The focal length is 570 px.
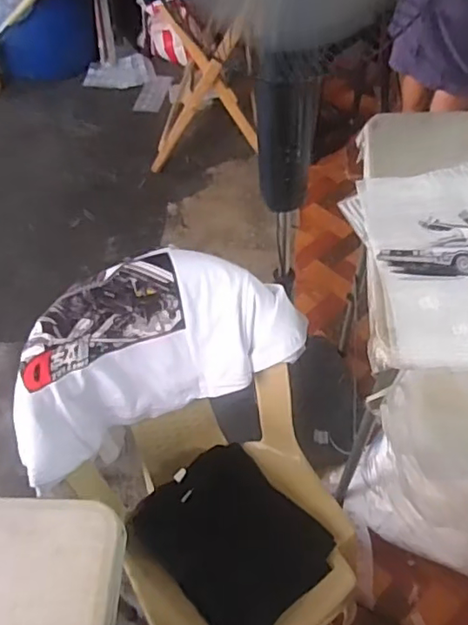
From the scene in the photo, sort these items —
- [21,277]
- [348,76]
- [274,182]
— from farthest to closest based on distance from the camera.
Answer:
[348,76], [21,277], [274,182]

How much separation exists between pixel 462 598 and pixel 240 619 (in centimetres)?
72.0

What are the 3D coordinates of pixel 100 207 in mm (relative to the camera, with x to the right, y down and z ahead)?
(-552, -416, 2348)

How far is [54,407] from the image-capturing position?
33.48 inches

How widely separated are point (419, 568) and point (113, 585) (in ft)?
3.28

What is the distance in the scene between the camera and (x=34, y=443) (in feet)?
2.74

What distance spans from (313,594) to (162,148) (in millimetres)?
1931

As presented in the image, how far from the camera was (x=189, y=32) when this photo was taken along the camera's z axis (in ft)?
7.18

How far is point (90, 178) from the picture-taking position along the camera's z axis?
8.085 ft

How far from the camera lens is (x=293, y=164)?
980mm

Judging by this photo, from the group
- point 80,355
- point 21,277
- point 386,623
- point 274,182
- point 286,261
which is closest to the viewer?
point 80,355

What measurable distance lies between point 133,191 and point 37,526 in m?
1.91

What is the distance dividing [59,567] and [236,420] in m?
0.86

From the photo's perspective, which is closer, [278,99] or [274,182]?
[278,99]

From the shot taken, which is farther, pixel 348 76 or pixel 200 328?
pixel 348 76

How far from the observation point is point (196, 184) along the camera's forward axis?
244.4 centimetres

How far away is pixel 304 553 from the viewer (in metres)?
0.92

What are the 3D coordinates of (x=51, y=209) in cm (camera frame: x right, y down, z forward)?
(-74.2, -40.5, 231.2)

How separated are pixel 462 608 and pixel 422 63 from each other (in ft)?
4.92

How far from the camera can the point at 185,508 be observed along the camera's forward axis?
0.99 m

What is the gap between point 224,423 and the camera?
1.47m

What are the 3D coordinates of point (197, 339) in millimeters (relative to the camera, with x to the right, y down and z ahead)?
(-63, 48, 952)
